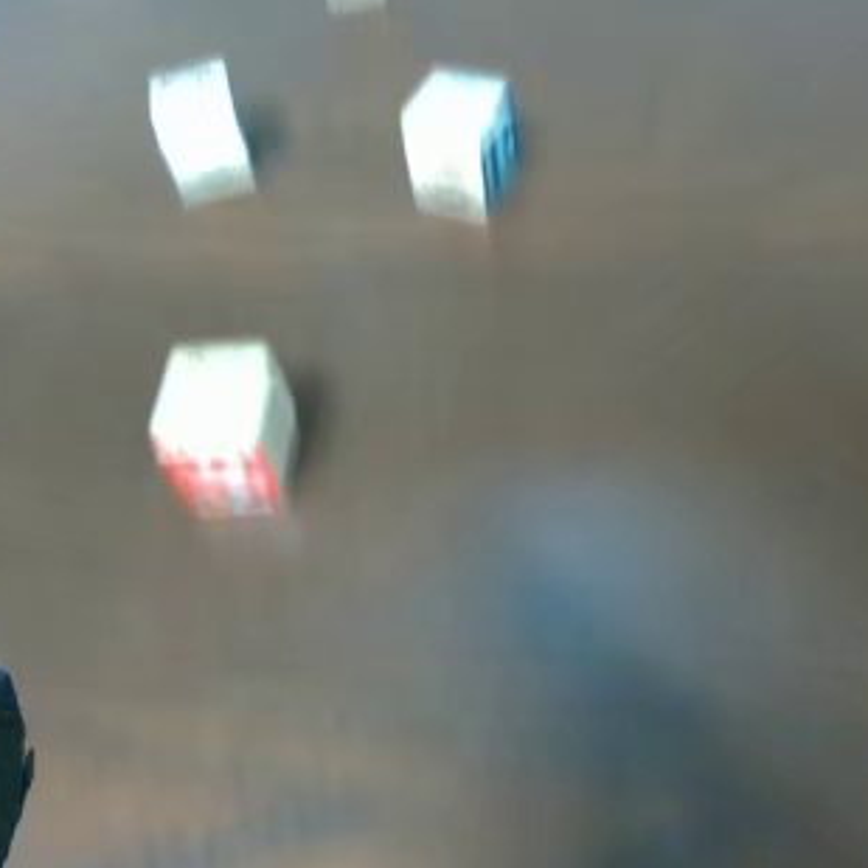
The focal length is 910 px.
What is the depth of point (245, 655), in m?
0.23
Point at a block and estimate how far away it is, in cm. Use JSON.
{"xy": [223, 411], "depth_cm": 24.5}
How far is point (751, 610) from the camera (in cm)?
22.2
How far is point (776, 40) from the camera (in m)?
0.37
